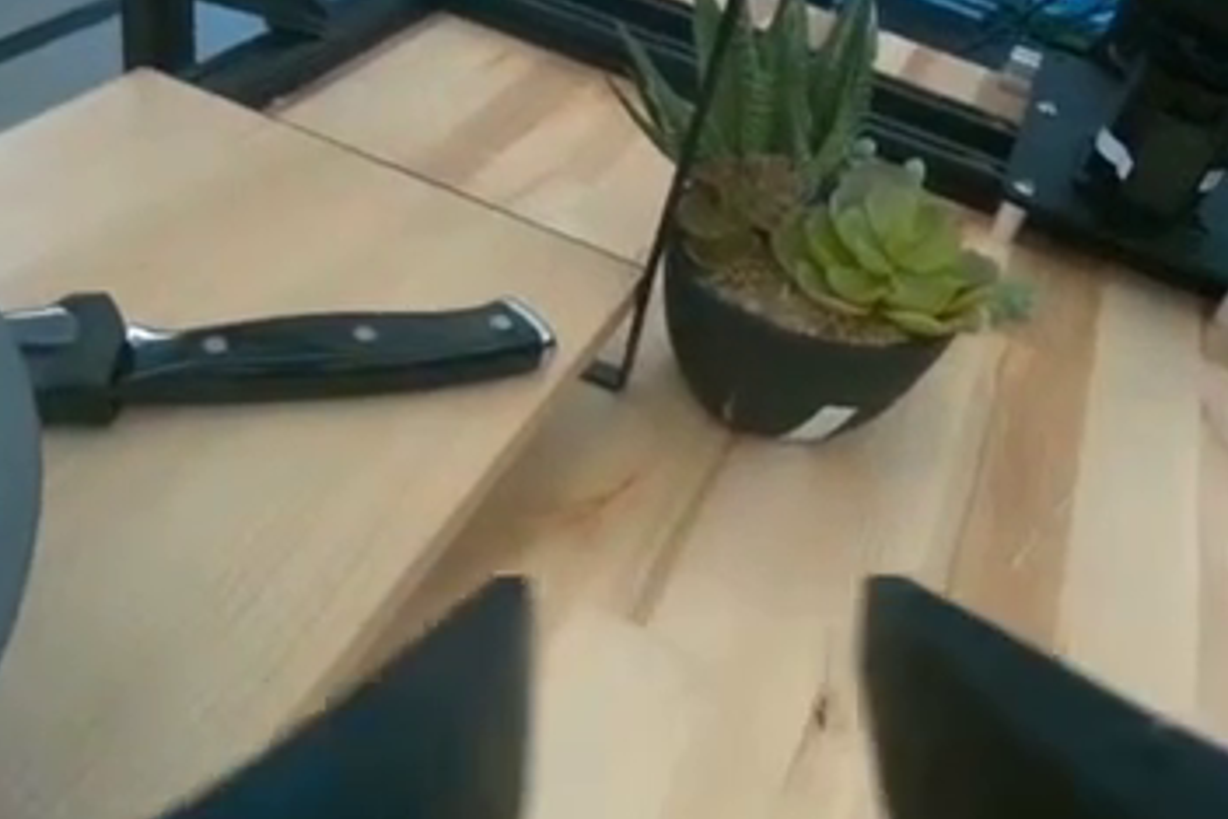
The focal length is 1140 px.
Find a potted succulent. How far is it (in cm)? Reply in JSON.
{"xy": [827, 281], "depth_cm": 34.5}
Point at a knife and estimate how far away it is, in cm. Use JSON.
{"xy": [103, 362], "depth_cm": 26.3}
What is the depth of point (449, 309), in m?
0.306
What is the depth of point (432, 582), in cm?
31.2
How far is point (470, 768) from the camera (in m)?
0.073
